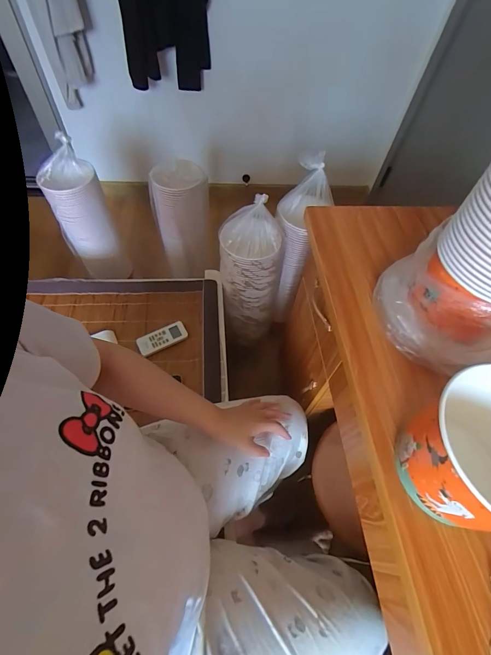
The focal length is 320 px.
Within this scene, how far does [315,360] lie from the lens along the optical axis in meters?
0.75

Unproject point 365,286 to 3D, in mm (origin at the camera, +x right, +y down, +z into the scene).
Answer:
(218, -75, 573)

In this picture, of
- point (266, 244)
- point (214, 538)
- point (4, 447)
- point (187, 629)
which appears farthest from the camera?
point (266, 244)

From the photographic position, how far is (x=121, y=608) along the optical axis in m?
0.25

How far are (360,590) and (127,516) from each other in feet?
1.53

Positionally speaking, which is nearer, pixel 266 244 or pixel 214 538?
pixel 214 538

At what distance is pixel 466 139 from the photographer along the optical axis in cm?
146.0

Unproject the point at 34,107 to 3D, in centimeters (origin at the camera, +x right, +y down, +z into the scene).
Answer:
(-99.9, -103.7, 149.0)

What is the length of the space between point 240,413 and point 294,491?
22.55 inches

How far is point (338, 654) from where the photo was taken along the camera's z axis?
0.46 m

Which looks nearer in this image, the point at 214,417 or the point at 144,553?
the point at 144,553

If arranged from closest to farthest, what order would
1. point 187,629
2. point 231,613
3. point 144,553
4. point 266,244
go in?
1. point 144,553
2. point 187,629
3. point 231,613
4. point 266,244

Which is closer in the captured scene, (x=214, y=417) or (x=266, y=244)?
(x=214, y=417)

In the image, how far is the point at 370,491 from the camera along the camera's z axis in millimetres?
484

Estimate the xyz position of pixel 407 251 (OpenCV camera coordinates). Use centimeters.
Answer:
(30.5, -14.4, 59.4)

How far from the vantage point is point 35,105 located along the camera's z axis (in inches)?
58.54

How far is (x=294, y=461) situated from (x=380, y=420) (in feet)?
1.05

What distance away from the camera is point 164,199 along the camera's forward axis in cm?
101.6

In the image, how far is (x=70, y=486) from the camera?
25.7cm

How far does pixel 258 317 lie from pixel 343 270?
461mm

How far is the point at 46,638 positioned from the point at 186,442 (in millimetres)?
391

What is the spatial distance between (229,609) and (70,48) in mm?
1796

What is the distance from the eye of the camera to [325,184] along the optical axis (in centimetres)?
86.3
